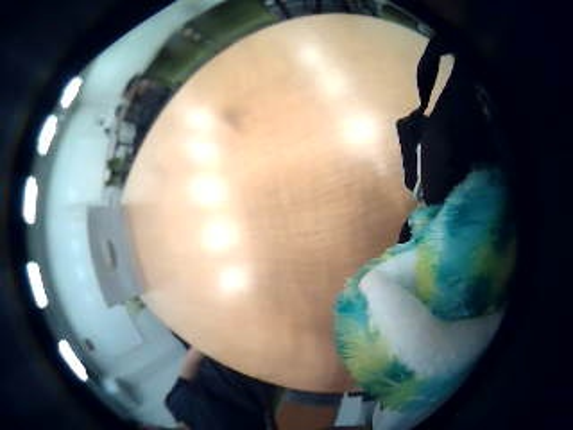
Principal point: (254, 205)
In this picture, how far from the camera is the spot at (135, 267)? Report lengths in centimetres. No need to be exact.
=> 36
